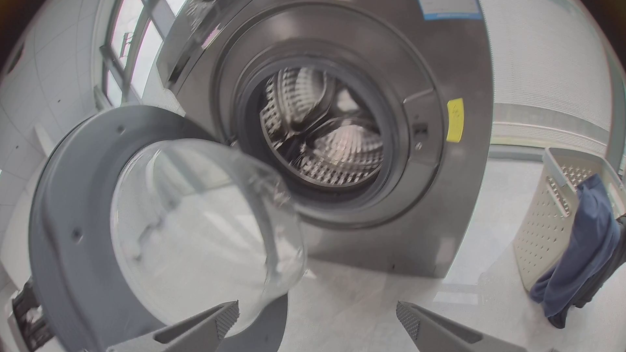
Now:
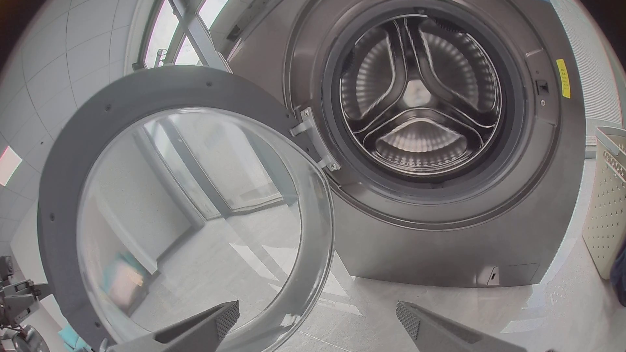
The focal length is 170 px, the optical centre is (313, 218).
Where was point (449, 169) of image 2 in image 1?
[346, 185]
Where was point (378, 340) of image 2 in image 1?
[307, 304]
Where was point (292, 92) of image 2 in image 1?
[223, 127]
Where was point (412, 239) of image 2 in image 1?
[324, 233]
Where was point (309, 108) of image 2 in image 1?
[235, 141]
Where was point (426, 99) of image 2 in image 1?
[355, 108]
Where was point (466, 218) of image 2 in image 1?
[358, 224]
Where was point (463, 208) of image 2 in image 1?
[354, 217]
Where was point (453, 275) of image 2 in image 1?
[363, 261]
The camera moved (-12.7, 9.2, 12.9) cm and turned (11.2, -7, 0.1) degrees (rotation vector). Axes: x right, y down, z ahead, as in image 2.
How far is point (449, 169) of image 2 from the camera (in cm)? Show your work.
Match in image 1: (346, 185)
Lens distortion: too large to triangulate
Depth ≈ 27.4 cm
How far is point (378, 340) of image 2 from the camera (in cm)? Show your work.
Match in image 1: (307, 304)
Lens distortion: too large to triangulate
Depth ≈ 37.8 cm
